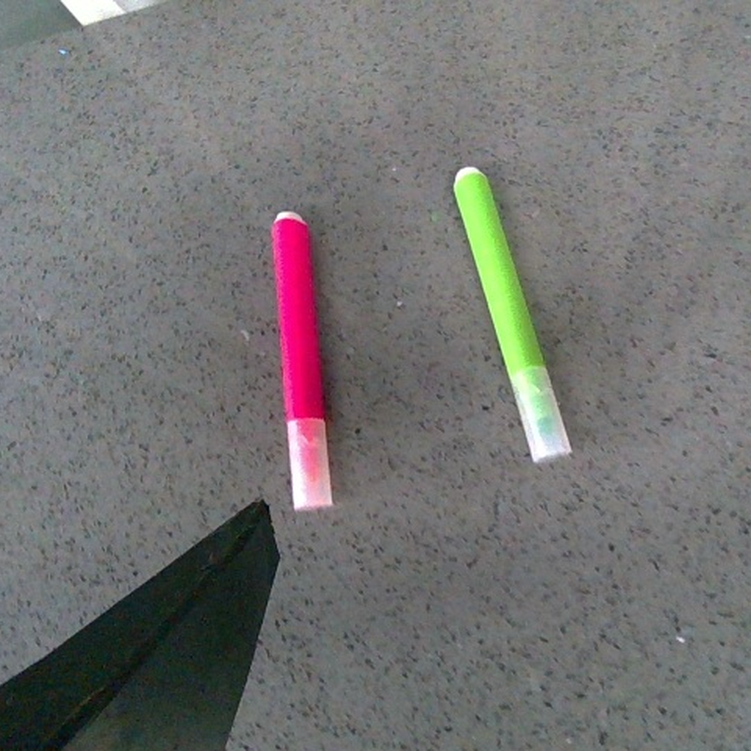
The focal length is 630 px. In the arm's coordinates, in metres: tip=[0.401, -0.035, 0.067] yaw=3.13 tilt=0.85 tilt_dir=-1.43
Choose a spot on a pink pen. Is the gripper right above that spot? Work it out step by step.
Pink pen: pixel (290, 233)
Going straight down, the gripper lands at: (554, 559)
Offset right in the image ≈ -0.112 m
Offset up in the image ≈ 0.138 m
Image right, in the arm's axes = (cos(yaw), sin(yaw)) = (cos(3.13), sin(3.13)) = (-1.000, 0.012)
Image up, in the arm's axes = (-sin(yaw), cos(yaw)) = (-0.012, -1.000)
Move = offset right · image right + offset up · image up = -0.112 · (-1.000, 0.012) + 0.138 · (-0.012, -1.000) = (0.110, -0.139) m
Goal = tip + move = (0.401, -0.035) + (0.110, -0.139) = (0.511, -0.174) m
Length of the move = √(0.110² + (-0.139)²) = 0.177 m
Lined up (within 0.02 m)? 0.177 ≥ 0.02, so no
